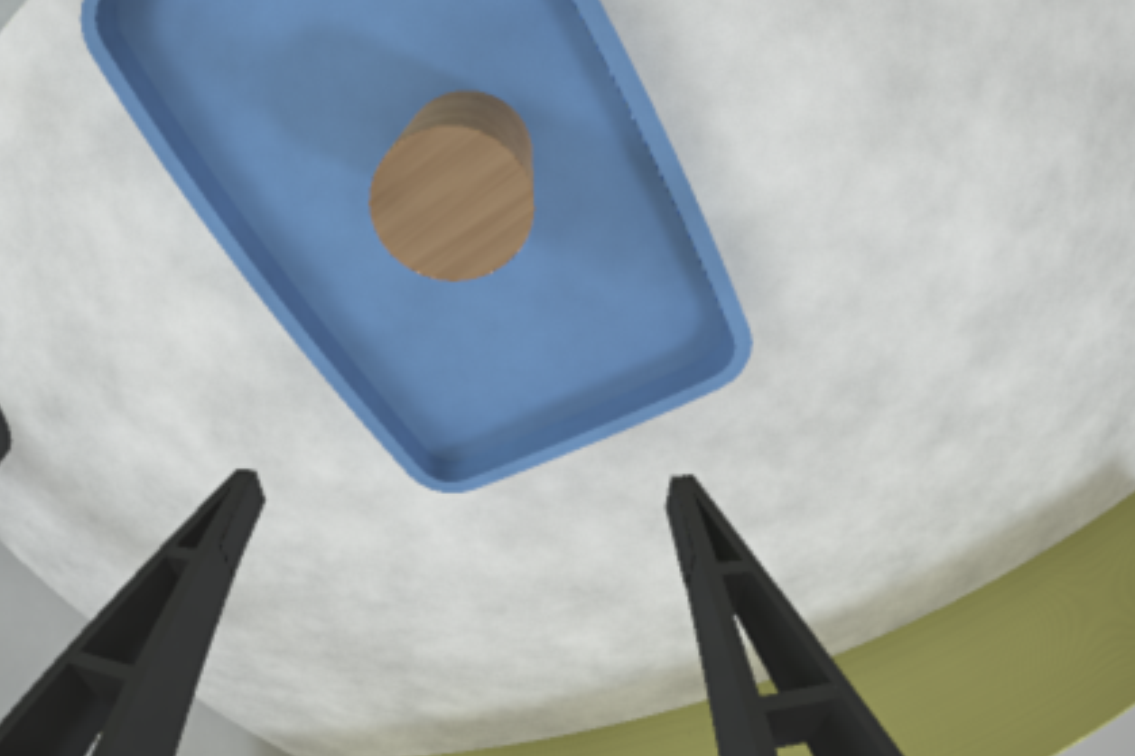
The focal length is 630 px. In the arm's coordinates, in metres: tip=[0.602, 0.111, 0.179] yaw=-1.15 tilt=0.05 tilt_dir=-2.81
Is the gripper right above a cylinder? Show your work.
Cylinder: at (456, 188)
Going straight down, the gripper lands at: (488, 241)
Offset right in the image ≈ -0.006 m
Offset up in the image ≈ 0.043 m
Image right, in the arm's axes = (cos(yaw), sin(yaw)) = (cos(-1.15), sin(-1.15)) = (0.408, -0.913)
Image up, in the arm's axes = (-sin(yaw), cos(yaw)) = (0.913, 0.408)
Move = offset right · image right + offset up · image up = -0.006 · (0.408, -0.913) + 0.043 · (0.913, 0.408) = (0.037, 0.023) m
Goal = tip + move = (0.602, 0.111) + (0.037, 0.023) = (0.639, 0.134) m
Distance to move = √(0.037² + 0.023²) = 0.044 m
Lined up (within 0.02 m)? 0.044 ≥ 0.02, so no
